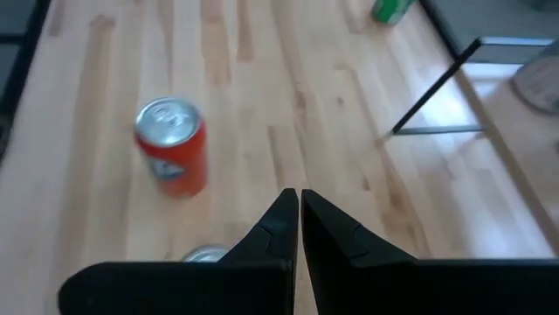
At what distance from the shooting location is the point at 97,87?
15.37 inches

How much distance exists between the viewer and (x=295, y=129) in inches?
16.42

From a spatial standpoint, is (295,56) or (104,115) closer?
(104,115)

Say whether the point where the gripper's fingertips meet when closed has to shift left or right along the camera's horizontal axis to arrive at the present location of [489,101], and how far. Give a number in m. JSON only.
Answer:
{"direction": "right", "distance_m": 0.217}

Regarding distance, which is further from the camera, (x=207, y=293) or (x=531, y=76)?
(x=531, y=76)

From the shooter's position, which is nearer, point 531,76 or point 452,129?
point 531,76

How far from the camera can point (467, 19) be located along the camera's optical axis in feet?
7.045

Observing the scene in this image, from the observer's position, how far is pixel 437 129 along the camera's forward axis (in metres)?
0.469

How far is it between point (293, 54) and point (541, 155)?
361 millimetres

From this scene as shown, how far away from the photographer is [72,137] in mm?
350

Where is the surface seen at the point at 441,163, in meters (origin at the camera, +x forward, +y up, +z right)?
(0.437, -0.013, 0.253)

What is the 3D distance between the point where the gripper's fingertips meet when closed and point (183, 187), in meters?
0.228

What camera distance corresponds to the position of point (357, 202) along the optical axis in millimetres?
380

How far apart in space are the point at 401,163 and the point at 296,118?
6.71 inches

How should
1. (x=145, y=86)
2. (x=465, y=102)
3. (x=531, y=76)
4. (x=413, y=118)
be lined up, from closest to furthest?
(x=531, y=76) < (x=145, y=86) < (x=413, y=118) < (x=465, y=102)

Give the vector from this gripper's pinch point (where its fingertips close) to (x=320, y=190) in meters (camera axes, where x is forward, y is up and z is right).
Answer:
(0.269, -0.029, 0.046)

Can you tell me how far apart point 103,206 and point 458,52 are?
66.3 centimetres

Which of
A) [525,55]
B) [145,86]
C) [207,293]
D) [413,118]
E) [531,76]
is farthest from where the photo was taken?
[413,118]

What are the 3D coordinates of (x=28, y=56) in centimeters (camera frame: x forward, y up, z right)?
(39.3, 13.7, -34.9)

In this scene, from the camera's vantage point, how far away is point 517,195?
434 mm

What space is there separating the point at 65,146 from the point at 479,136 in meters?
0.618

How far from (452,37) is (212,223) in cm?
59.3

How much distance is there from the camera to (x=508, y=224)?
0.407m

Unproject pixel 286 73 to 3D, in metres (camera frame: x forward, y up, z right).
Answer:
(0.466, 0.132, 0.013)

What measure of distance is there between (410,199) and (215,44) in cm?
38.6

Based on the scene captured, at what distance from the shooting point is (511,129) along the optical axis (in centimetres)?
28.9

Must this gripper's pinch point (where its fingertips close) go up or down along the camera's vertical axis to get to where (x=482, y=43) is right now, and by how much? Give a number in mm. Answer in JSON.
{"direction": "up", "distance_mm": 135}
